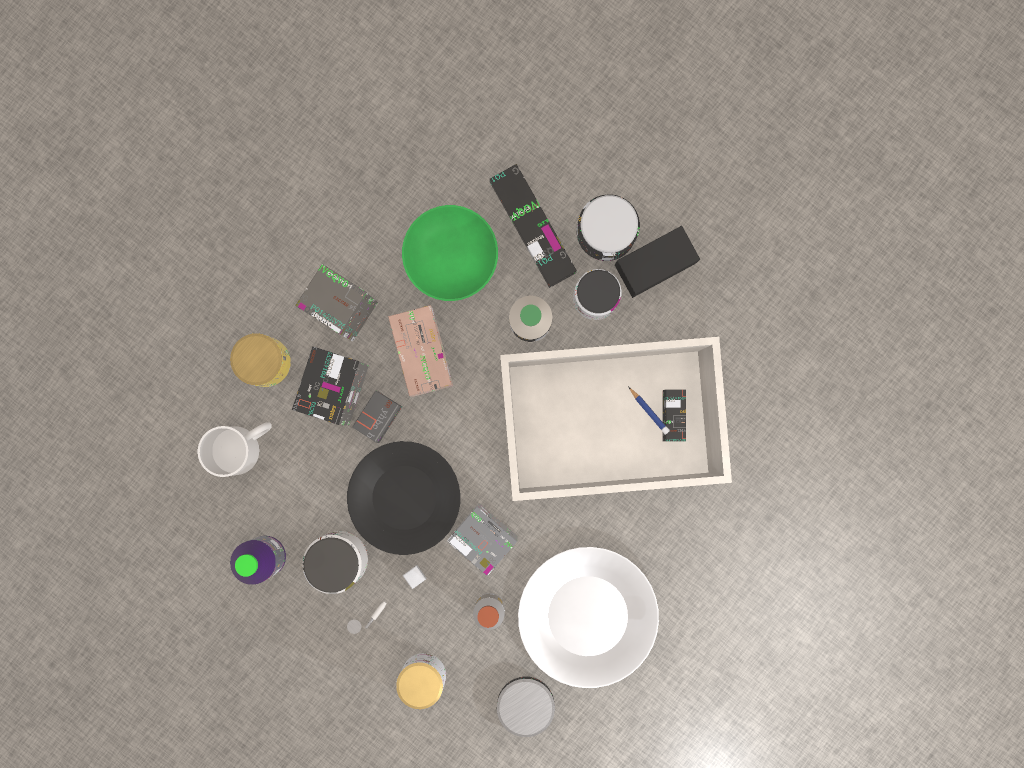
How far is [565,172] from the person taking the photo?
2816 mm

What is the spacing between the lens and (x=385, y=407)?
276.2cm

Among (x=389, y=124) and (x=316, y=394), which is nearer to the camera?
(x=316, y=394)

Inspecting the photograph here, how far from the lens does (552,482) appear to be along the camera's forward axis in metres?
2.801

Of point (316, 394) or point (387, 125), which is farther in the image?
point (387, 125)

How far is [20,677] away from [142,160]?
2.582 feet

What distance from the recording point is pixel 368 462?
2791mm

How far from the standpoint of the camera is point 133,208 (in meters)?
2.818

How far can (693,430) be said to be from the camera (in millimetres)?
2801

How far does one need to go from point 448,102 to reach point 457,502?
59.4cm

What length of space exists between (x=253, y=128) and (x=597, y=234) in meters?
0.546

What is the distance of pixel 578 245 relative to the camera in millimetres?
2813

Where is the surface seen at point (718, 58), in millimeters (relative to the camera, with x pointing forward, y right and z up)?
(2819, 307, 484)

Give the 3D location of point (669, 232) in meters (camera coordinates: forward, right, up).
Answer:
(2.733, 0.227, 0.219)

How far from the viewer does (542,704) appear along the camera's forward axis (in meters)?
2.760

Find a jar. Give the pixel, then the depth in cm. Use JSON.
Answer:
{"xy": [607, 227], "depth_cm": 270.6}

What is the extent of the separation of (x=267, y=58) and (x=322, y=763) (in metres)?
1.049
